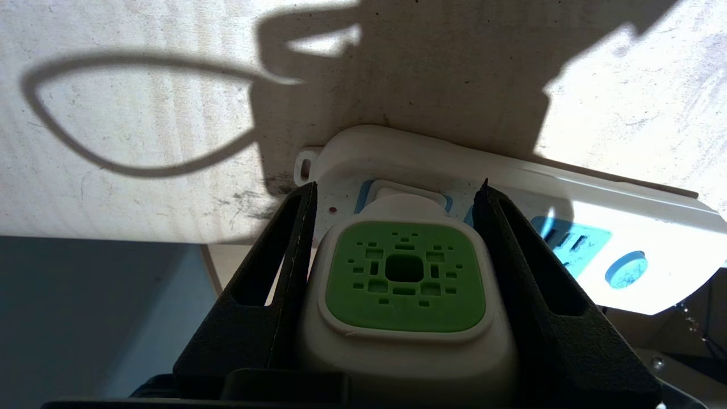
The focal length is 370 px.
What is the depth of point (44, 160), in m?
0.165
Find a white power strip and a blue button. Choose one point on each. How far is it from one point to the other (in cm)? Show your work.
White power strip: pixel (665, 243), depth ≈ 14.4 cm
Blue button: pixel (627, 270), depth ≈ 15.3 cm
Difference in the image plane ≈ 1.5 cm
Depth difference = 15.3 − 14.4 = 0.9 cm
Total distance = √(difference in the image plane² + depth difference²) = √(1.5² + 0.9²) = 1.7 cm
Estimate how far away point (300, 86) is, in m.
0.140
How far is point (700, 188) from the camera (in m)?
0.161
